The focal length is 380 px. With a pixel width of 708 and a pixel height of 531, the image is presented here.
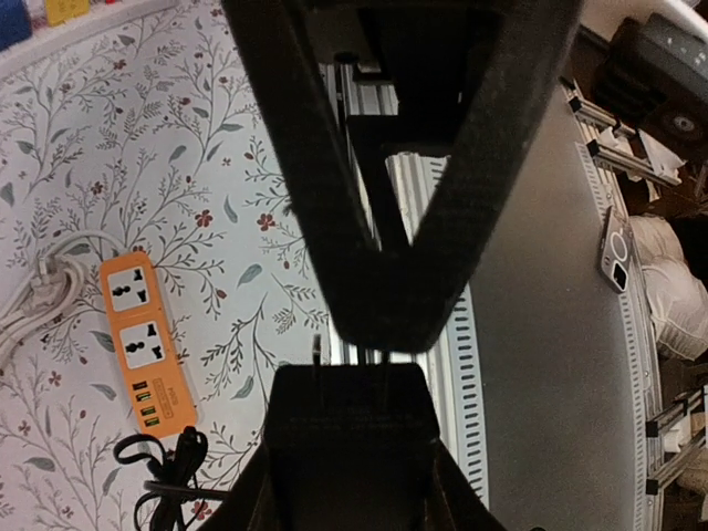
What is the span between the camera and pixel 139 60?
1.244ft

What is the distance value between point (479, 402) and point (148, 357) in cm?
33.9

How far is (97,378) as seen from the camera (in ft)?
0.904

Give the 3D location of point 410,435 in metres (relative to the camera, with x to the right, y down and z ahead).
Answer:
(0.011, 0.033, 0.066)

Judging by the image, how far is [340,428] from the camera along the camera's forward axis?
0.067 metres

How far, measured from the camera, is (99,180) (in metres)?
0.326

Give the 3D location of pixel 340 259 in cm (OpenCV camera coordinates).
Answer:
(-0.2, 0.0, 5.5)

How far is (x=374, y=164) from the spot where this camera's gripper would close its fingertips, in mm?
107

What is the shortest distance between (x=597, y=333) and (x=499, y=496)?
0.951 ft

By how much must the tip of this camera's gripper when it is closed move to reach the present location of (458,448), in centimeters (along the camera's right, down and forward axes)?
(11.6, 15.0, 26.8)

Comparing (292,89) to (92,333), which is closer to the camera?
(292,89)

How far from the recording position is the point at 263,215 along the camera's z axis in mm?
374

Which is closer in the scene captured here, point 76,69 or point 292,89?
point 292,89

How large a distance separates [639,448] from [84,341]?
2.609ft

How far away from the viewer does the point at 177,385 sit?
27.3 cm

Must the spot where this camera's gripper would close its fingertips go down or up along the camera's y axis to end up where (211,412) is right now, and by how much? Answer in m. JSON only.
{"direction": "down", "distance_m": 0.083}

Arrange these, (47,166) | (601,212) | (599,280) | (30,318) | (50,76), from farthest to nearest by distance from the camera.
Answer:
(601,212)
(599,280)
(50,76)
(47,166)
(30,318)

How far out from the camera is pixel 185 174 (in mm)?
359

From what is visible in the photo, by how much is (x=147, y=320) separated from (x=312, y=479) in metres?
0.268

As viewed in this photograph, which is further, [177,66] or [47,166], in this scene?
[177,66]

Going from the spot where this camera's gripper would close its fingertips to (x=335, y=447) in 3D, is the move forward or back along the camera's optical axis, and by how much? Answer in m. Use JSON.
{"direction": "back", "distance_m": 0.028}

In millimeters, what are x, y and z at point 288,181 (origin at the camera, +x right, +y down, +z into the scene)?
(-9, -12, 55)

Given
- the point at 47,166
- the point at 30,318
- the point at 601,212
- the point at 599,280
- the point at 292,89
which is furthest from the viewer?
the point at 601,212

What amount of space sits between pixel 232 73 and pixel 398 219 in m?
0.384

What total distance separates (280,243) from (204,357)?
0.133 m

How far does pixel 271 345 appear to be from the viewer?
0.338 m

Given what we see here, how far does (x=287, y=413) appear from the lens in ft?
0.233
